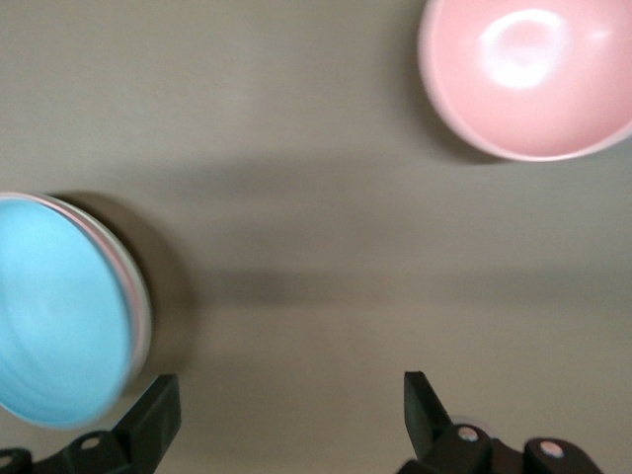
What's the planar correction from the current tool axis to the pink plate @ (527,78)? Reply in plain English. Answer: Go 150 millimetres right and 154 millimetres up.
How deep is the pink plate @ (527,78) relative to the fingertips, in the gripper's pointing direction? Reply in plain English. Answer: The pink plate @ (527,78): 103 millimetres.
